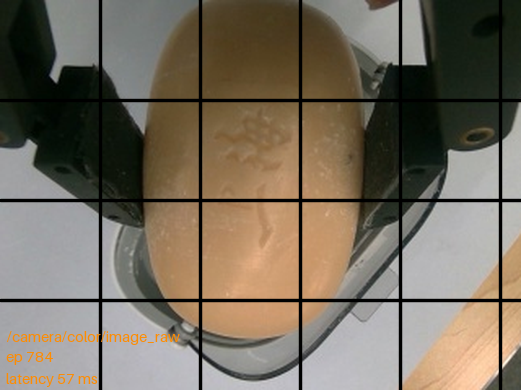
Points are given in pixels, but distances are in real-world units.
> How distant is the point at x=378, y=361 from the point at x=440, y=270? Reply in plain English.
Straight-line distance, the point at x=440, y=270 to the point at x=378, y=361: 0.062 m.
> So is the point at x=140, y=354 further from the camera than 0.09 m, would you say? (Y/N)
Y
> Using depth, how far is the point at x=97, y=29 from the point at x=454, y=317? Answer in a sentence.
A string stretched from the point at x=97, y=29 to the point at x=454, y=317 would measure 0.235 m.
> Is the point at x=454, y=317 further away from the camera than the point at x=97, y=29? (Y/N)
Y
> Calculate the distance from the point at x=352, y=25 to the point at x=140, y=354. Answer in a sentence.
Measured point to point, the point at x=352, y=25 and the point at x=140, y=354 are 0.201 m apart.
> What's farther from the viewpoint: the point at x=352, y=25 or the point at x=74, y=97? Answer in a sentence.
Of the point at x=352, y=25 and the point at x=74, y=97, the one sitting further away is the point at x=352, y=25.
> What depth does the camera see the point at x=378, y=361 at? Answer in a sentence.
The point at x=378, y=361 is at a depth of 0.196 m.
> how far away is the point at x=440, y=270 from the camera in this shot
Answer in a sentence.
The scene depth at the point at x=440, y=270 is 0.187 m.
